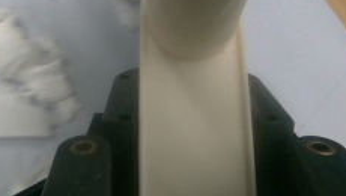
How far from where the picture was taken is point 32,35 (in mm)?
133

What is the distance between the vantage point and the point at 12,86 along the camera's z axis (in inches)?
4.83

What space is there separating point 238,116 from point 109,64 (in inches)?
3.13

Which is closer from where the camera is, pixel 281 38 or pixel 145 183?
pixel 145 183

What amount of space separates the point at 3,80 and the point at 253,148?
0.314 ft

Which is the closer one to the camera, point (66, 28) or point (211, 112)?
point (211, 112)

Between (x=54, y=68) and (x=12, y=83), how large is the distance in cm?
1.7

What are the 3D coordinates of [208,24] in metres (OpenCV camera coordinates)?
(0.008, -0.017, 0.077)

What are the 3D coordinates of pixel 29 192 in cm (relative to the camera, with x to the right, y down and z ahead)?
(-3.1, 2.0, 7.0)

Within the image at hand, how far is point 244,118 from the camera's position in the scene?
83mm

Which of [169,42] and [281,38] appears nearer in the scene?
[169,42]

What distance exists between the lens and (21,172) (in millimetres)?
115

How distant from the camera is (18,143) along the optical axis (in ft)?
0.386

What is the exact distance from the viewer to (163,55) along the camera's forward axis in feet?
0.293

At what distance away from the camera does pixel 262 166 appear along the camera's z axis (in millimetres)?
80

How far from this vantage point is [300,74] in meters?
0.204

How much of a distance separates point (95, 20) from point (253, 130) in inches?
3.85

